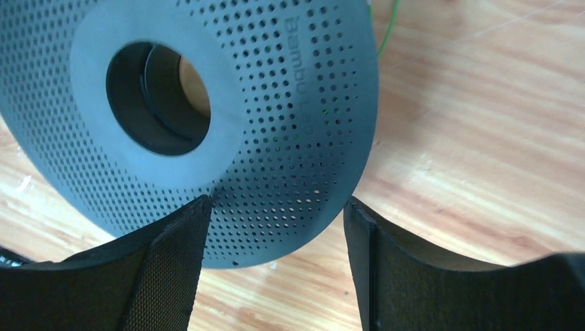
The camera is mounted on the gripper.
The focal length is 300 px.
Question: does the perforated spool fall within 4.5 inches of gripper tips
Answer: yes

